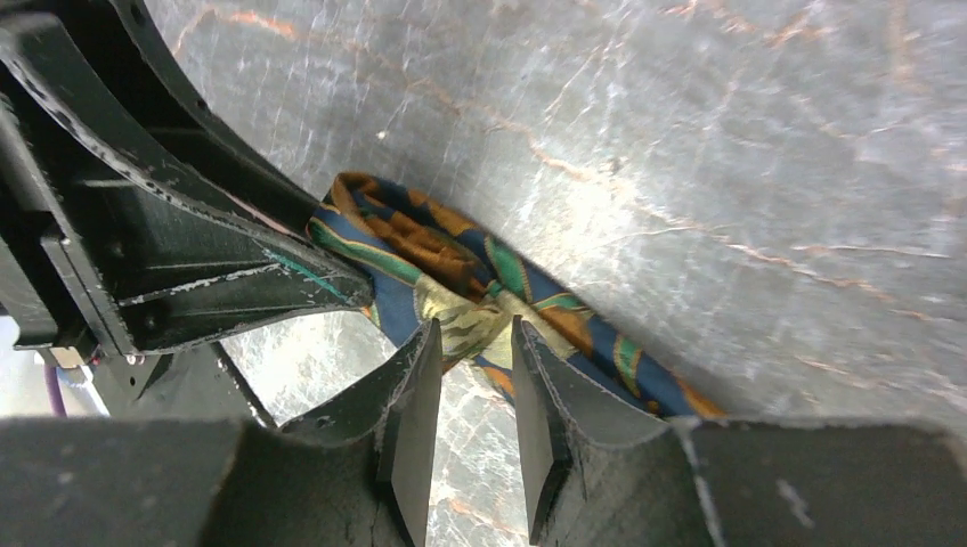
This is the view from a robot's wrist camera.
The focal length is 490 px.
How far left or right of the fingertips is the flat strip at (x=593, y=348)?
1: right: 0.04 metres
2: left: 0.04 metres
1
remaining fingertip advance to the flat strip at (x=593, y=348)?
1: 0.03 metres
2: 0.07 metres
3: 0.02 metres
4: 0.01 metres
4
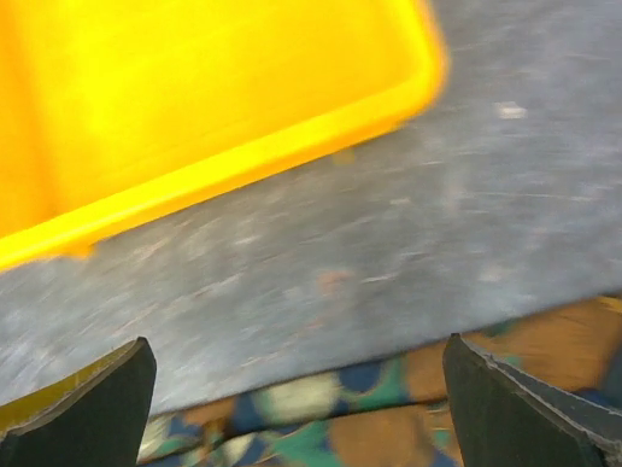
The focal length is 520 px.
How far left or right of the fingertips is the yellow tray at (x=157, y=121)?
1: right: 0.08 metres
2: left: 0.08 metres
2
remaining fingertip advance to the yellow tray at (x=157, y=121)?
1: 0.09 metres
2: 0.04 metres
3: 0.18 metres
3
